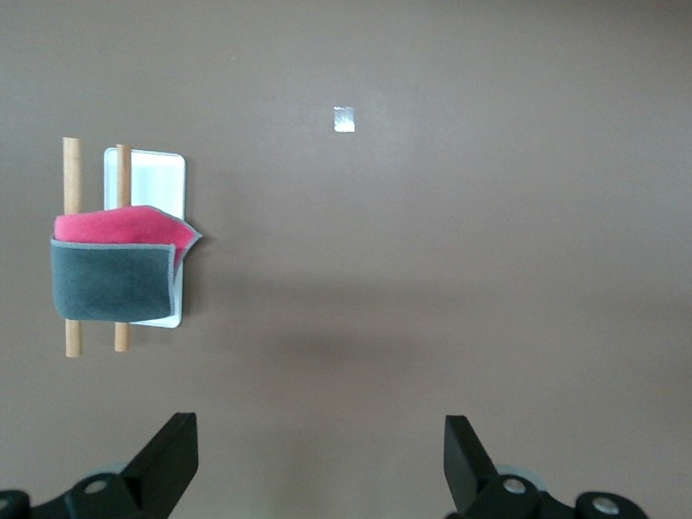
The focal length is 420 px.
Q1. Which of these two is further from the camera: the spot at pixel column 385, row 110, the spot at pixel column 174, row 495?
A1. The spot at pixel column 385, row 110.

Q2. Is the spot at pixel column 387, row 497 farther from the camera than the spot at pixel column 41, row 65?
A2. Yes.

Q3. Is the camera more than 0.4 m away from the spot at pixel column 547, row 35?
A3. Yes.

